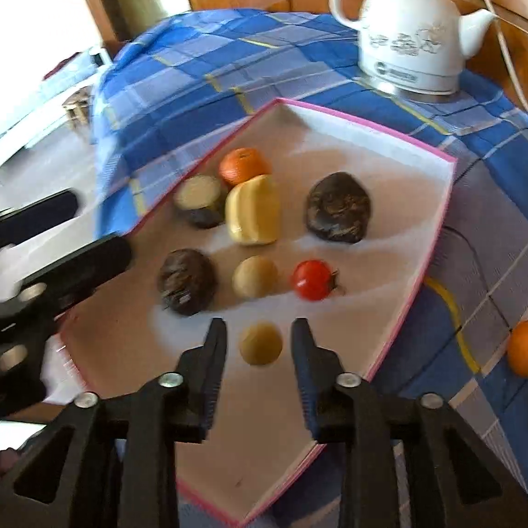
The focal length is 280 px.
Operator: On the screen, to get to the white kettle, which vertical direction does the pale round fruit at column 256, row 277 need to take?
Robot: up
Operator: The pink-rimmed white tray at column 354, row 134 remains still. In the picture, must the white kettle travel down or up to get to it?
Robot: down
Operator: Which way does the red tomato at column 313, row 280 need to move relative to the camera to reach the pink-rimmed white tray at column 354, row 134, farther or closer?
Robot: farther
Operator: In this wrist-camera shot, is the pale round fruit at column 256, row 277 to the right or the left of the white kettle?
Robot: left
